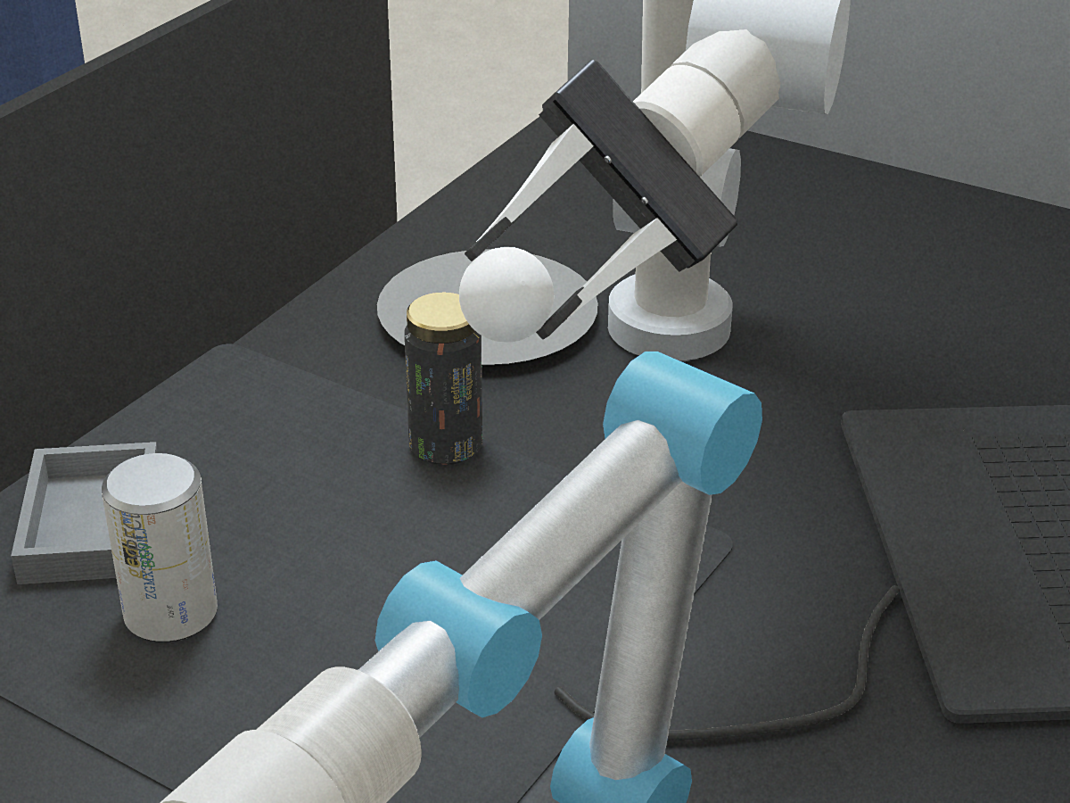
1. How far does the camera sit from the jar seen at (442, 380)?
1.30 m
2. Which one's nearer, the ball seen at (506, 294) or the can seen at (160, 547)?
the ball
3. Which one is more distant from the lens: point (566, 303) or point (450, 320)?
point (450, 320)
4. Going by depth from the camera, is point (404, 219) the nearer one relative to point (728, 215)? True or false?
false
